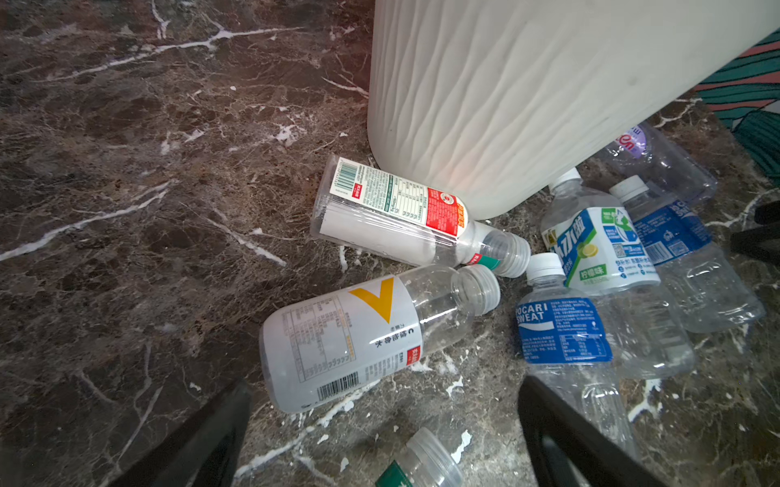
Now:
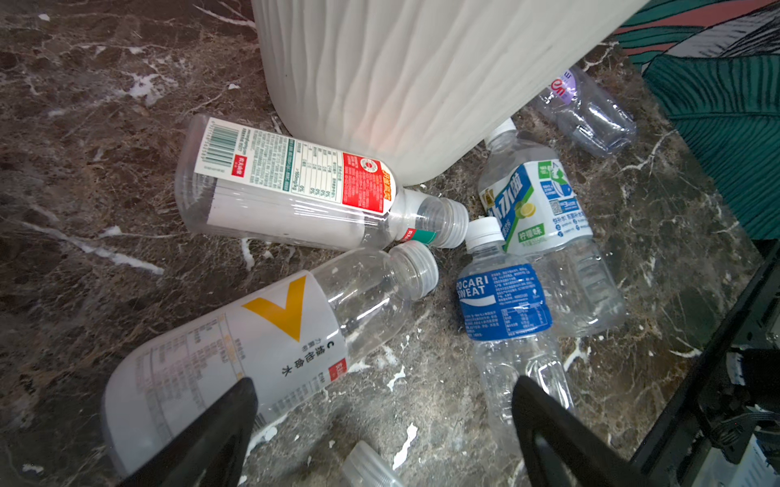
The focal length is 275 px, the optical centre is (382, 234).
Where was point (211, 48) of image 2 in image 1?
[331, 107]
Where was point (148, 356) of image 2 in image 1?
[289, 314]
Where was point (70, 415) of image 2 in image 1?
[219, 355]
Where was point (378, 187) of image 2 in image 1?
[453, 216]
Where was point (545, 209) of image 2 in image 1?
[608, 251]
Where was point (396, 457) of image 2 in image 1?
[450, 457]
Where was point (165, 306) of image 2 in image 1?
[285, 289]
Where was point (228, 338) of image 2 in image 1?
[340, 311]
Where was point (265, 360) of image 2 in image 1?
[365, 330]
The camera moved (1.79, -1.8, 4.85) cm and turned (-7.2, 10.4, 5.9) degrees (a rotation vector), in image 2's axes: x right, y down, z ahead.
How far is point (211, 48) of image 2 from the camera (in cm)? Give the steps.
In image 1: (331, 107)
Lens distortion: small, but non-square pixels can throw off triangulation
Depth by eye ≈ 24.6 cm
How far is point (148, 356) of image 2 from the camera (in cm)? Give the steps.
In image 1: (289, 314)
Lens distortion: small
Corrected for the turn = (289, 314) rotated by (7.2, -10.4, -5.9) degrees = (241, 294)
Disparity in x = 241 - 148 = 93 px
Pixels from centre = 241 - 382 = -141 px
Depth = (focal length · move right - pixels from centre · move ahead) / disparity = (275 · 1.79 - (-141) · 4.85) / 93 = (492.25 - (-683.85)) / 93 = 1176.1 / 93 = 12.6 cm
